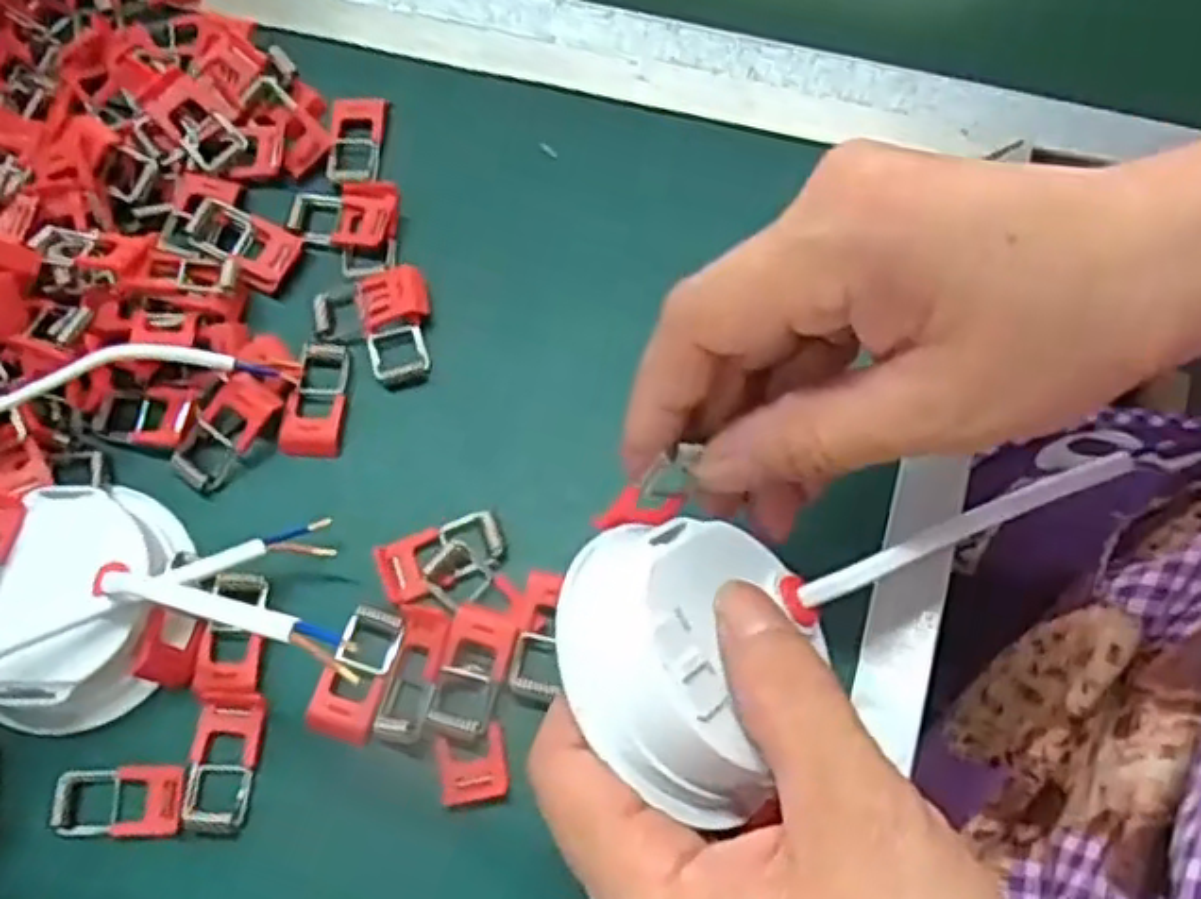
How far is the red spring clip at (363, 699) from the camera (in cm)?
30.7
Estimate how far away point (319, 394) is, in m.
0.335
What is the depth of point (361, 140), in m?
0.370
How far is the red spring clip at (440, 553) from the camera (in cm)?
31.8
